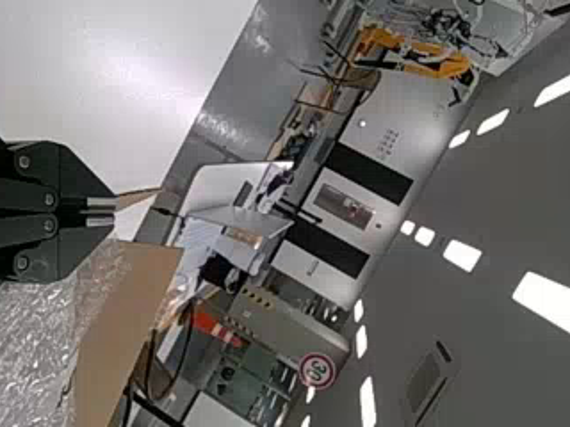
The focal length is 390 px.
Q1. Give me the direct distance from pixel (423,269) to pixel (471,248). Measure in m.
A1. 1.54 metres

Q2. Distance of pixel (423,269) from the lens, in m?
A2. 6.34 metres

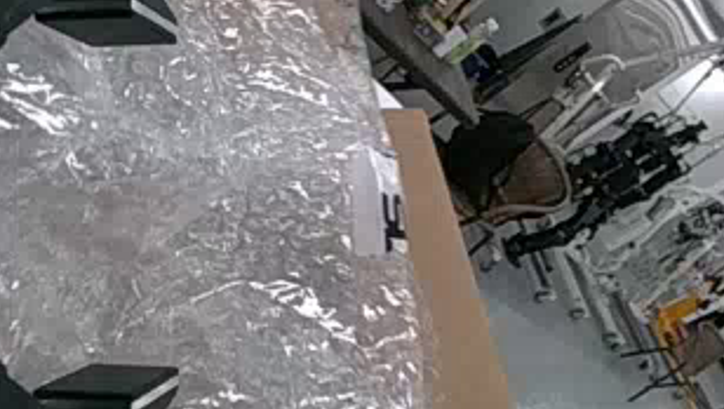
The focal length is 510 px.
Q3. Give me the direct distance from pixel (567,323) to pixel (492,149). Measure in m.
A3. 2.11 metres

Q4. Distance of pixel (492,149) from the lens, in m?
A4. 1.97 metres

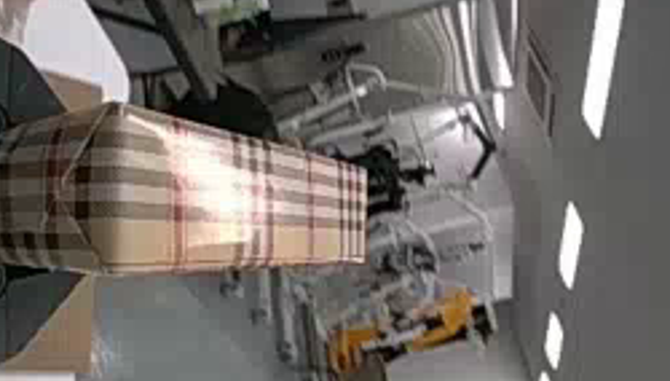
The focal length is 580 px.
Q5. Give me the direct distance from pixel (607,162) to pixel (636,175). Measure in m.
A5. 0.49 metres

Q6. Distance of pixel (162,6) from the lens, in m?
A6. 1.33 metres

